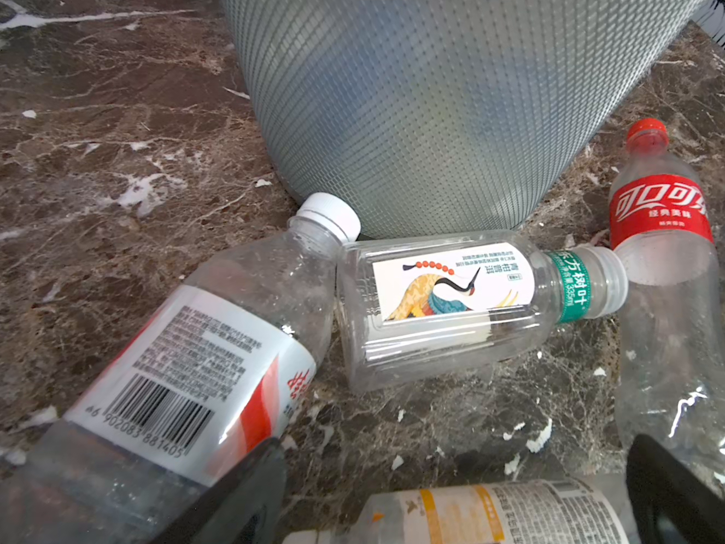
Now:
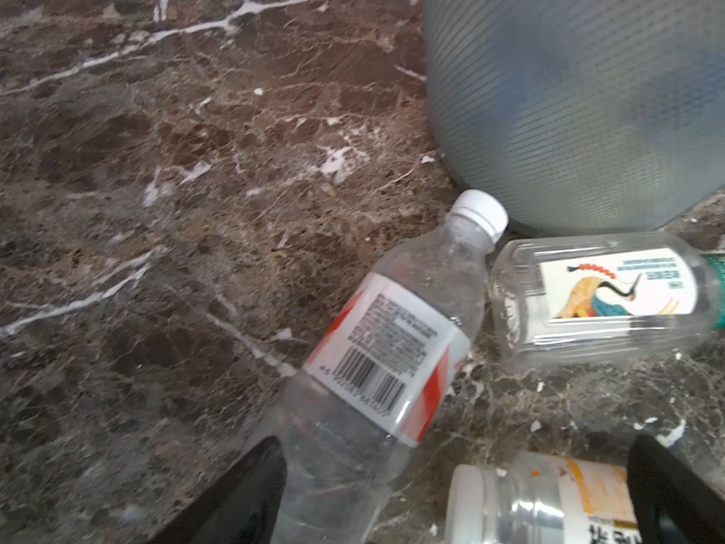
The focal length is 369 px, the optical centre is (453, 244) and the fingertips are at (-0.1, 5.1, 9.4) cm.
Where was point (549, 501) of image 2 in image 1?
out of view
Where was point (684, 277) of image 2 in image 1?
[523, 268]
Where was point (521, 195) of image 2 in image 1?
[369, 205]
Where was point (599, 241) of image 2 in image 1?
[440, 240]
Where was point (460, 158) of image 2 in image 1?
[297, 173]
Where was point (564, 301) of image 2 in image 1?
[398, 301]
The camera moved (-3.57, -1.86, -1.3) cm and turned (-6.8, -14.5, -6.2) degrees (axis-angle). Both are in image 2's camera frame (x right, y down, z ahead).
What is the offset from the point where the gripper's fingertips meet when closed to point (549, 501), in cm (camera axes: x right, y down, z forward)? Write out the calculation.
Same point in image 1: out of view, so can't triangulate
Depth ~ 14.8 cm
Right of the camera ~ 3.9 cm
Down from the camera ~ 9.6 cm
From the fingertips = (right, down, depth) - fingertips = (3.9, 9.6, 14.8) - (-0.1, 5.1, 9.4) = (4.0, 4.5, 5.4) cm
Between the fingers? no
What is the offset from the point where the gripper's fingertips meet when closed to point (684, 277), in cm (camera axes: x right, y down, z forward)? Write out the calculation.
Same point in image 1: (523, 268)
Lens distortion: small
Corrected for the turn = (523, 268) rotated by (6.8, 14.5, 6.2) degrees = (626, 238)
Parallax in x = 626 - 684 = -58 px
Pixels from centre = 626 - 453 = 173 px
Depth = (focal length * move right - pixels from centre * move ahead) / parallax = (369 * (-3.57) - 173 * (-1.3)) / (-58) = (-1317.33 - (-224.9)) / (-58) = -1092.43 / (-58) = 18.8 cm
Right of the camera = (x - centre x) * depth / focal length = (684 - 453) * 18.8 / 369 = 11.8 cm
Down from the camera = (y - centre y) * depth / focal length = (277 - 244) * 18.8 / 369 = 1.7 cm
From the fingertips = (right, down, depth) - fingertips = (11.8, 1.7, 18.8) - (-0.1, 5.1, 9.4) = (11.9, -3.4, 9.4) cm
Between the fingers? no
